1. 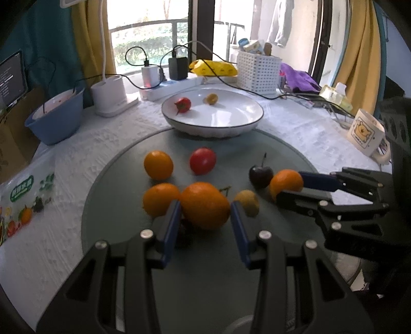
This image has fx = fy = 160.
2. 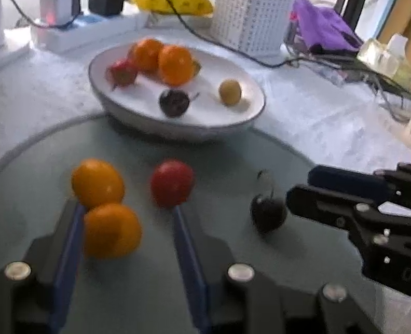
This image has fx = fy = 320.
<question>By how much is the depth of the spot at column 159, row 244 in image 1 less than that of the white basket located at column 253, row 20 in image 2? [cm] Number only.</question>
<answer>34.6</answer>
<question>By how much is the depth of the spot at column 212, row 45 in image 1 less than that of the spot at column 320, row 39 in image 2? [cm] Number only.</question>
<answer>9.4</answer>
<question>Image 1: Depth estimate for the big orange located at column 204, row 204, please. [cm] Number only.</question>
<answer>11.4</answer>
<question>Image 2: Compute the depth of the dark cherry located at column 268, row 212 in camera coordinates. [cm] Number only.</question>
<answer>21.8</answer>
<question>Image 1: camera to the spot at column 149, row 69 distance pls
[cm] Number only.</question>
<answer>31.1</answer>
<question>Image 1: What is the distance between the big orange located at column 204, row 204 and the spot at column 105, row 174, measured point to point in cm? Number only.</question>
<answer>14.9</answer>
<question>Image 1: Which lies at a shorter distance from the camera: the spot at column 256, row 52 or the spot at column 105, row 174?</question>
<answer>spot at column 105, row 174</answer>
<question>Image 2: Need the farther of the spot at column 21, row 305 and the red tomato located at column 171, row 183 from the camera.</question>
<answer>red tomato located at column 171, row 183</answer>
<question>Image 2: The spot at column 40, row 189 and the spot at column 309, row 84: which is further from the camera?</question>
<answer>spot at column 309, row 84</answer>
